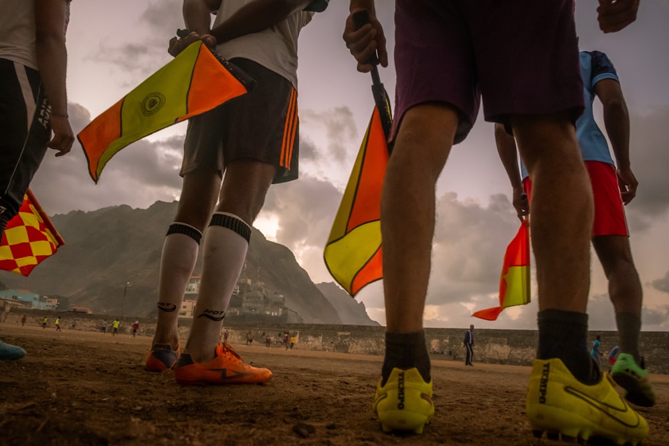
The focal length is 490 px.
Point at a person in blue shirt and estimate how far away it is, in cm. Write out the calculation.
Pixel: (607, 208)
Edges: (581, 53), (637, 404)
Span in the image = √((637 − 581)² + (404 − 53)²) = 355 px
Actual span ≈ 129.2 cm
Depth = focal length × actual span / span in the image = 490 × 129.2 / 355 = 178.3 cm
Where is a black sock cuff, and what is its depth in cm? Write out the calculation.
Pixel: (562, 317)
Edges: (536, 315), (587, 318)
Span in the image = √((587 − 536)² + (318 − 315)²) = 51 px
Actual span ≈ 9.3 cm
Depth = focal length × actual span / span in the image = 490 × 9.3 / 51 = 89.4 cm
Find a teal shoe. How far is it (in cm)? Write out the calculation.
Pixel: (633, 381)
Edges: (618, 355), (650, 406)
Span in the image = √((650 − 618)² + (406 − 355)²) = 60 px
Actual span ≈ 18.6 cm
Depth = focal length × actual span / span in the image = 490 × 18.6 / 60 = 151.9 cm
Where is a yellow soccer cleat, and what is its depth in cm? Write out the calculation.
Pixel: (404, 402)
Edges: (399, 430), (410, 368)
Span in the image = √((410 − 399)² + (430 − 368)²) = 63 px
Actual span ≈ 11.1 cm
Depth = focal length × actual span / span in the image = 490 × 11.1 / 63 = 86.3 cm
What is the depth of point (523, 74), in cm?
100.8
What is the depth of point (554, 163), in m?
0.997
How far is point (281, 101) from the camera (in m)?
1.597
